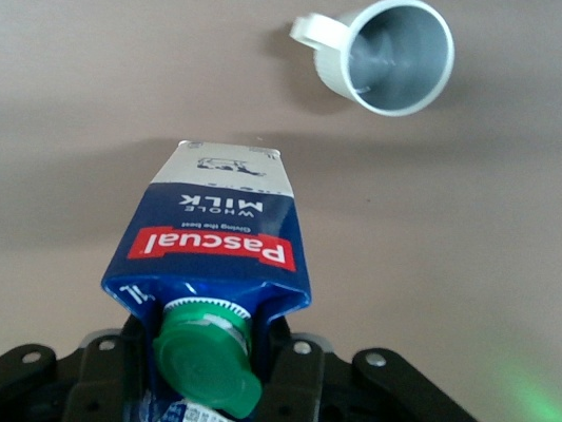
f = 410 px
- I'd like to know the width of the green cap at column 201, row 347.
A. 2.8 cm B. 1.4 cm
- A
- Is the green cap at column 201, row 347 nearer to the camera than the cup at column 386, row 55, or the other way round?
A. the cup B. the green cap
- B
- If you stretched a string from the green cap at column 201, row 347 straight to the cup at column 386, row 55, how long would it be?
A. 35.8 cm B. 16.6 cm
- A
